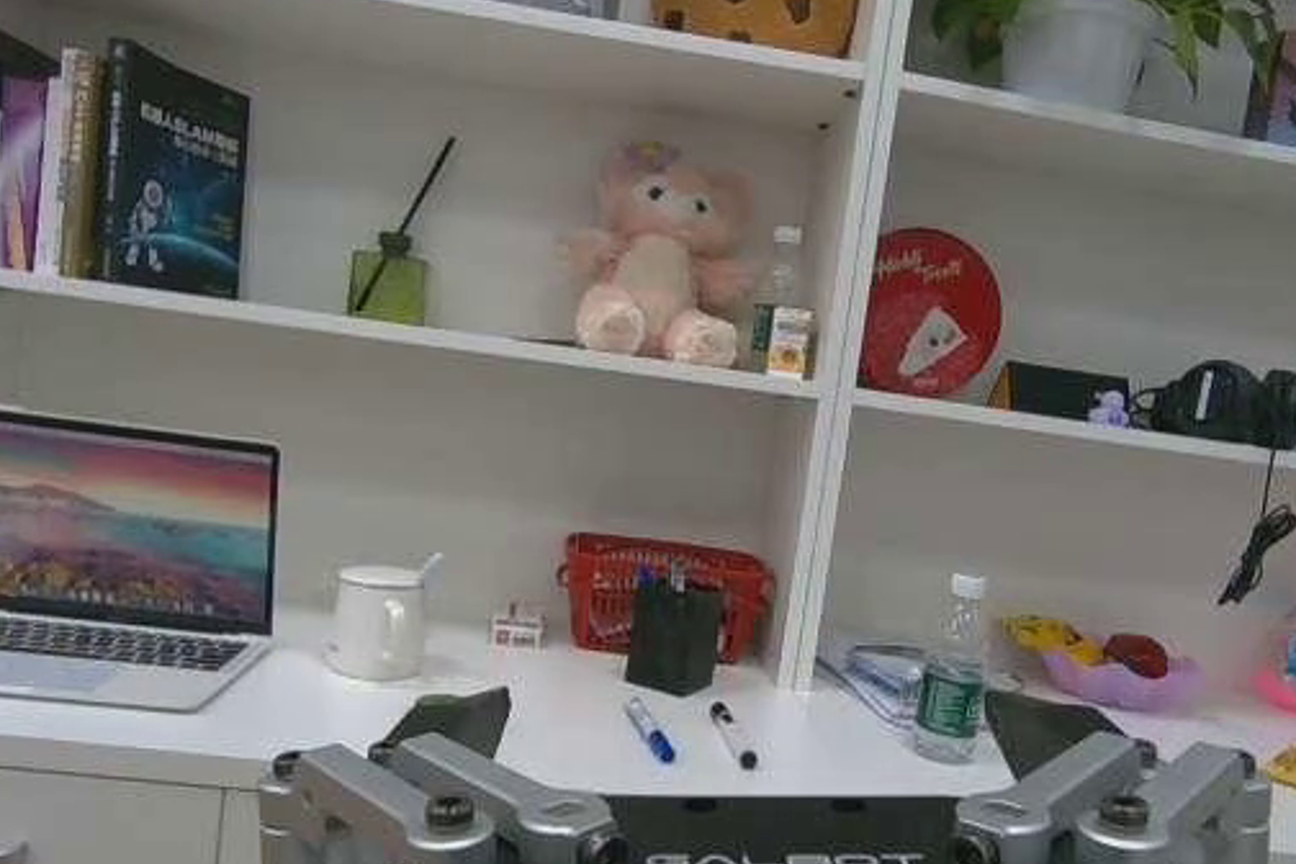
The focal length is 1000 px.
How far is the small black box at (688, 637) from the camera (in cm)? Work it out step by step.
True size ≈ 9.1 cm
Opposite edges: (632, 631), (719, 641)
Size in pixels = √((719 - 632)² + (641 - 631)²) = 88 px
Distance = focal length × true size / size in pixels = 1000 × 9.1 / 88 = 103.4 cm
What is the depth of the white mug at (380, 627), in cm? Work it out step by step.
True size ≈ 10.5 cm
Opposite edges: (374, 678), (388, 566)
Size in pixels = √((388 - 374)² + (678 - 566)²) = 113 px
Distance = focal length × true size / size in pixels = 1000 × 10.5 / 113 = 92.9 cm
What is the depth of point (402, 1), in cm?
99.3
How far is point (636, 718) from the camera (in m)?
0.92
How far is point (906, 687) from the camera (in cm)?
106.7
